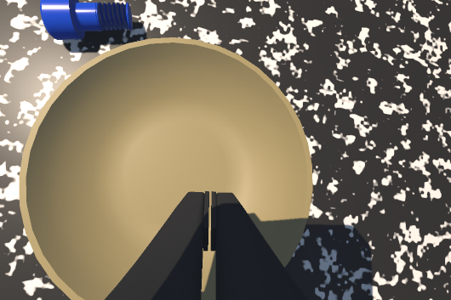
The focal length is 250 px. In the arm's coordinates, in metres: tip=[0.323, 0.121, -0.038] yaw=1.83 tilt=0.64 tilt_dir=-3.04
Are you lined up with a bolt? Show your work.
Bolt: pixel (81, 16)
Spot straight below the gripper: (199, 193)
Error right in the image: about -0.072 m
Error up in the image: about 0.098 m
Image right, in the arm's axes = (cos(yaw), sin(yaw)) = (cos(1.83), sin(1.83)) = (-0.256, 0.967)
Image up, in the arm's axes = (-sin(yaw), cos(yaw)) = (-0.967, -0.256)
Move = error right * image right + error up * image up = -0.072 * (-0.256, 0.967) + 0.098 * (-0.967, -0.256) = (-0.076, -0.095) m
Goal = tip + move = (0.323, 0.121) + (-0.076, -0.095) = (0.247, 0.026) m
Length of the move = sqrt((-0.076)^2 + (-0.095)^2) = 0.122 m
Lined up (within 0.02 m)? 0.122 >= 0.02, so no
